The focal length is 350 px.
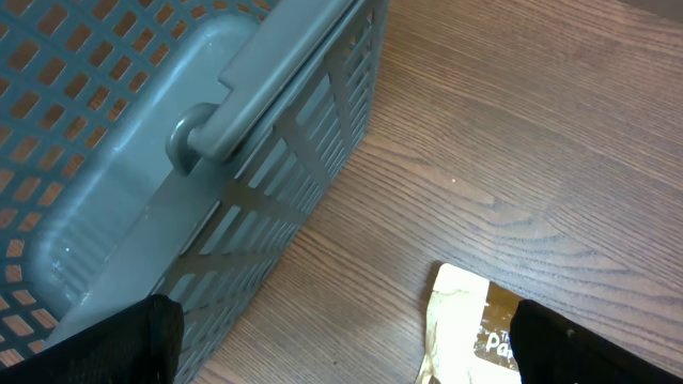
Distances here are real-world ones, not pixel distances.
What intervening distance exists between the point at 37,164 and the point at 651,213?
58.1 centimetres

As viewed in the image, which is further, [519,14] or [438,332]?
[519,14]

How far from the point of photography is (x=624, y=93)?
350 millimetres

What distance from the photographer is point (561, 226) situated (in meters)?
0.333

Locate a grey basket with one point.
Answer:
[159, 138]

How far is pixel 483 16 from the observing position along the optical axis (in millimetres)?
387

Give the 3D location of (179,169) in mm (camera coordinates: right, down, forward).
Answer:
(-43, -6, 93)

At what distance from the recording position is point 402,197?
0.359 meters

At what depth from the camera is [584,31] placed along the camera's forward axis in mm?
369

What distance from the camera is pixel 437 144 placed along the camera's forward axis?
0.365 meters

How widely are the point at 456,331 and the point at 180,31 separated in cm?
41.1

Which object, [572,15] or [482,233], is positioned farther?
[572,15]

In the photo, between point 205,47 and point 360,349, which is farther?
point 205,47

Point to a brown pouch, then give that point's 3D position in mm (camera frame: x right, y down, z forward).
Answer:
(468, 326), at (107, 113, 290)

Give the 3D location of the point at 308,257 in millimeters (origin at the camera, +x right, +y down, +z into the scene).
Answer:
(-34, 67, 359)

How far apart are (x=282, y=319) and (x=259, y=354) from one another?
0.137 ft

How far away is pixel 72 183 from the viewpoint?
14.45 inches

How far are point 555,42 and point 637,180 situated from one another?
0.540 feet

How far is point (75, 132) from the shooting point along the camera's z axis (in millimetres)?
339
